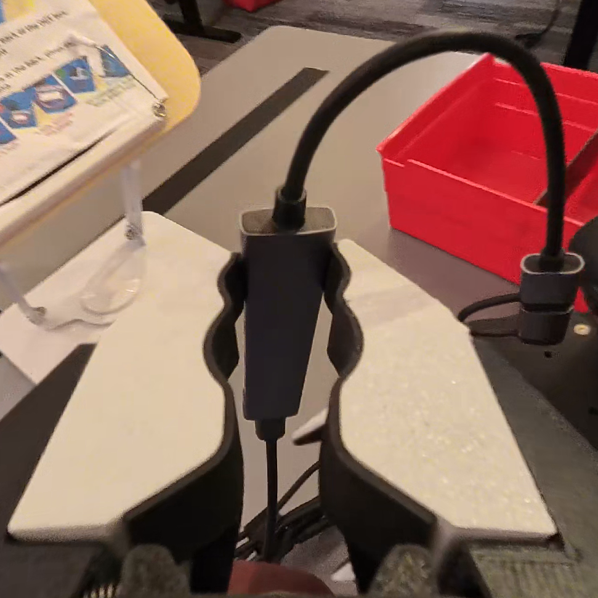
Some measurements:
For this image, determine the depth of the spot at x=533, y=480. Give it in centimeters. A rough figure will do.
around 7 centimetres
Estimate, in the real 3D scene, the distance from the spot at x=136, y=142 to the spot at x=317, y=525. Give it in centimeters. A rough figure will do.
around 32 centimetres
What is the direct line distance between the spot at x=493, y=333 and the spot at x=450, y=377? Give it in centimeters. A rough figure will do.
around 18 centimetres
Measure the straight-line distance from the spot at x=533, y=480 to the spot at x=550, y=9. Give it in centimeters. A rough figure will do.
around 285 centimetres
What's the camera's distance to the spot at x=493, y=333? Give it in centimeters. A rough figure will do.
around 25 centimetres
what depth is the spot at x=450, y=377 at
Give it in centimeters. A rough figure will do.
around 9 centimetres
Quick one: the spot at x=136, y=142 or the spot at x=317, y=525, which is farther out from the camera?
the spot at x=136, y=142
Estimate depth: the spot at x=34, y=397. Give it in centimeters. A rough figure will do.
around 8 centimetres
